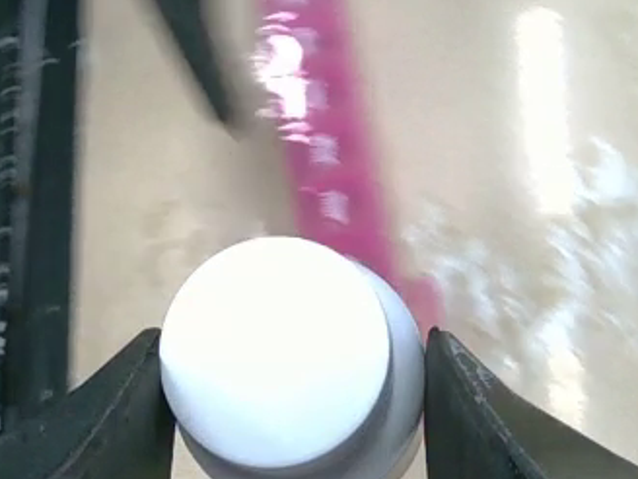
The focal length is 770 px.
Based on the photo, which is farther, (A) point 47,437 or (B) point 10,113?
(B) point 10,113

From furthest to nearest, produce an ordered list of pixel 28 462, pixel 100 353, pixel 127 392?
pixel 100 353 > pixel 127 392 > pixel 28 462

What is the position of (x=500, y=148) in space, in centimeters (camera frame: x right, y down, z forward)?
(8.7, -4.3, 36.8)

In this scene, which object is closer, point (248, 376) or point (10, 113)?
point (248, 376)

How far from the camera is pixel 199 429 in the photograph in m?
0.116

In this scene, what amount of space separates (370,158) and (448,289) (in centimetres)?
7.5

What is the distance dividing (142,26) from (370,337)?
348 millimetres

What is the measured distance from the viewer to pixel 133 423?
0.337 ft

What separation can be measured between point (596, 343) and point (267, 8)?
0.234m

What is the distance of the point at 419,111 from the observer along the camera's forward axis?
380 mm

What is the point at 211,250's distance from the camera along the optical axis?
1.268ft

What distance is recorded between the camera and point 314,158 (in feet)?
1.187

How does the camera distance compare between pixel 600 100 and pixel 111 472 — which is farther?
pixel 600 100

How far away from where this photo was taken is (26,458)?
0.084m

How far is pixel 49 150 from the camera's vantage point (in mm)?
416

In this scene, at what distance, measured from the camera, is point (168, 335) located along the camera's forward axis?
122mm

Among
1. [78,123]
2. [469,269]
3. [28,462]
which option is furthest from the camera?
[78,123]

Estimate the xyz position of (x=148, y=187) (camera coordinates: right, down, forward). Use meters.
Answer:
(-0.089, -0.027, 0.401)

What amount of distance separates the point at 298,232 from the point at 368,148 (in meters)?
0.055

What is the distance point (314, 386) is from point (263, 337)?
0.036 feet

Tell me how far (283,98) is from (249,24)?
0.201 feet

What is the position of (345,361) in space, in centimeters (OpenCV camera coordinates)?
(0.4, 1.8, 11.6)

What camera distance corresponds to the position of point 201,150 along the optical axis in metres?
0.399
